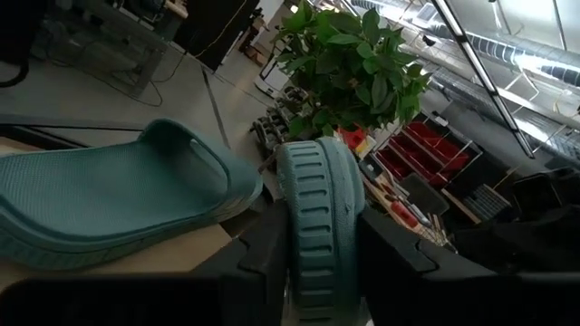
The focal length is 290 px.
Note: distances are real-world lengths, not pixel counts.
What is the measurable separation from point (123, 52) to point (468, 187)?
4.49m

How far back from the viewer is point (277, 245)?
7.6cm

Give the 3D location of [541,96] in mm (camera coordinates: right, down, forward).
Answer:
(3128, -867, 3639)

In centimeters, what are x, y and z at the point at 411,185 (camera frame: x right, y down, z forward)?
(109.7, 18.0, 267.9)

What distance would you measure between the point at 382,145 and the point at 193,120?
2991 millimetres

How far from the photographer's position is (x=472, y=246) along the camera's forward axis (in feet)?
0.96

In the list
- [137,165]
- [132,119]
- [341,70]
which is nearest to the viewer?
[137,165]

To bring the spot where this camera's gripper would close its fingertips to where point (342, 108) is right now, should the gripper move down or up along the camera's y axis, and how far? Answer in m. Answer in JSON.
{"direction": "up", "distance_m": 0.094}

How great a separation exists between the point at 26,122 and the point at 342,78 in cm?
44.4

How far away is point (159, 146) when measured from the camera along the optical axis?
272 mm

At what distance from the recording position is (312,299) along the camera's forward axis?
89 millimetres

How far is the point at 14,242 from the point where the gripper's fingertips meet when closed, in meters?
0.15

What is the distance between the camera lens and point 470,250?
29.4 cm

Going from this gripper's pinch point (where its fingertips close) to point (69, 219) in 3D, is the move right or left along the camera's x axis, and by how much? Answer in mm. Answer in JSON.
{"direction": "left", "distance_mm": 129}

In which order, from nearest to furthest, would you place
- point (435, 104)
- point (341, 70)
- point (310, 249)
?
point (310, 249), point (341, 70), point (435, 104)

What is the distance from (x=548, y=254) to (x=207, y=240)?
0.30 m

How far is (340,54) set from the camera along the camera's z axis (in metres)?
0.36

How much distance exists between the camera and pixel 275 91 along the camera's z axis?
6.01 metres

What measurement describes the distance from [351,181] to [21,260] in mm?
168

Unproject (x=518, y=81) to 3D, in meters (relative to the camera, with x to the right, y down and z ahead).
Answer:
(2.970, -1.108, 3.800)

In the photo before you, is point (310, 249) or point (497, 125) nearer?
point (310, 249)

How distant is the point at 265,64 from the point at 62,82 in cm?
415.4

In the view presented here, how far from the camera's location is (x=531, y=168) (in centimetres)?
384.2

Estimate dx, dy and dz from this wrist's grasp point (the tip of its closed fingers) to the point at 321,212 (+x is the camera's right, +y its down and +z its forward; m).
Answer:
(-0.001, -0.004, -0.018)

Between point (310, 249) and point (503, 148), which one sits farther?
point (503, 148)

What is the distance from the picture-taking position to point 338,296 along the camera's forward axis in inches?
3.50

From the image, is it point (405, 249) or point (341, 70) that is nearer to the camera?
point (405, 249)
